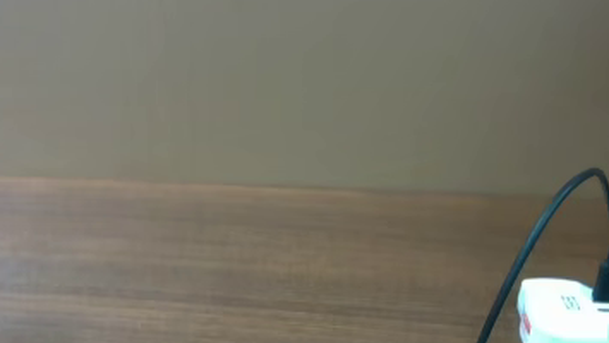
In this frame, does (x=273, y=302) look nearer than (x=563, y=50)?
Yes

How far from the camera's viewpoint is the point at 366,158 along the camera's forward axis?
0.62 metres

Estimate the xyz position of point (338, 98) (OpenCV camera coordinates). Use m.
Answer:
(0.037, -0.077, 0.599)

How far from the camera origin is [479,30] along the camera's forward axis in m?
0.56

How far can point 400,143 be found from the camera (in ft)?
2.00

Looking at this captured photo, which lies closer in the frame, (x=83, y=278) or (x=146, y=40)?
(x=83, y=278)

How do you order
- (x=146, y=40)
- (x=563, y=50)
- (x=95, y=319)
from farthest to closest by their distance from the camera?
(x=146, y=40) > (x=563, y=50) > (x=95, y=319)

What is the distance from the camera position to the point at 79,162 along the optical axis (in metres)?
0.66

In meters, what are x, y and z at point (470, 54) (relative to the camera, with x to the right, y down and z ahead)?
(0.169, -0.118, 0.564)

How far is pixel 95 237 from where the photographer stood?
53.9cm

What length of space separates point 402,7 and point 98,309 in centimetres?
39.1

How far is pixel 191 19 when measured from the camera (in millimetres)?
584

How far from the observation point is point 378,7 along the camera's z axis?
1.830 ft

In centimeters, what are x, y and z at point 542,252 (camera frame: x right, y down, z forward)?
(22.2, 7.6, 50.5)

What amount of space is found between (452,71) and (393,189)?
0.15 m

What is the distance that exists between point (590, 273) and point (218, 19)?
43.0cm

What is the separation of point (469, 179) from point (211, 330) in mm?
348

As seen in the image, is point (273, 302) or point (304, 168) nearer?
point (273, 302)

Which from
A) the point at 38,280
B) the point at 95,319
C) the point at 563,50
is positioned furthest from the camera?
the point at 563,50

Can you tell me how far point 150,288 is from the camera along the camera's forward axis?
1.498 feet

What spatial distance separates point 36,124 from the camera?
0.65 meters

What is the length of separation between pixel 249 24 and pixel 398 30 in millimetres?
151

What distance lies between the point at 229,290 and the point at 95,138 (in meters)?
0.30
